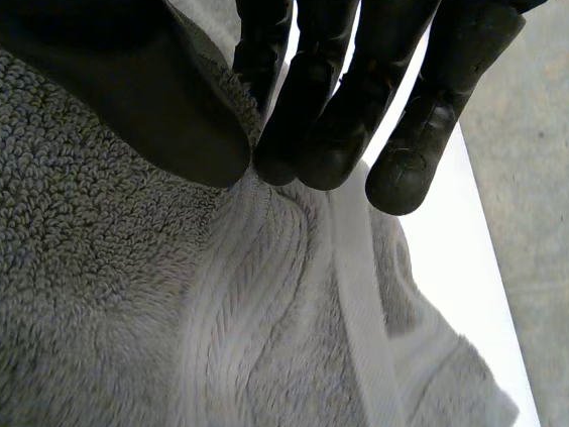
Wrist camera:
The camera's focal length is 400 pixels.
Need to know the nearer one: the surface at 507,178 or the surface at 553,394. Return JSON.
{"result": "surface at 553,394"}
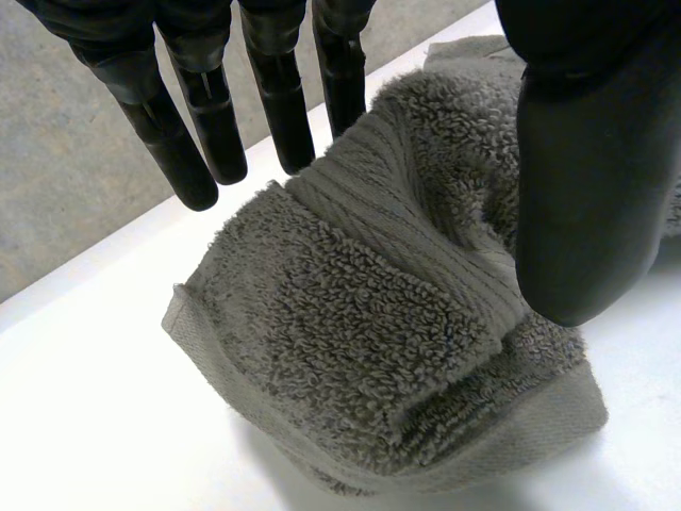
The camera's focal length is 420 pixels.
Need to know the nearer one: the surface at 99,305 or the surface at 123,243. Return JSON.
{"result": "surface at 99,305"}
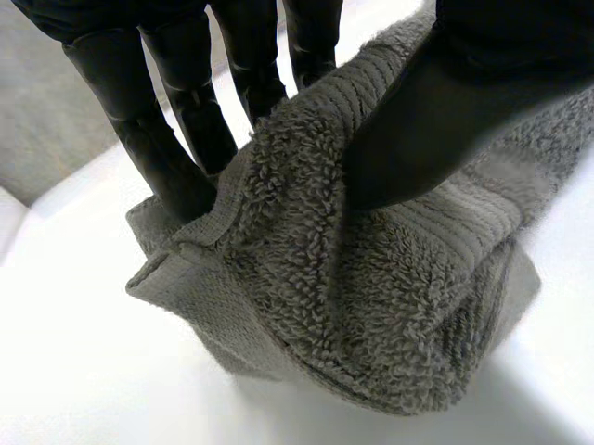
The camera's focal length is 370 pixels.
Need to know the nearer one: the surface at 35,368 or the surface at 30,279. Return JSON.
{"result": "surface at 35,368"}
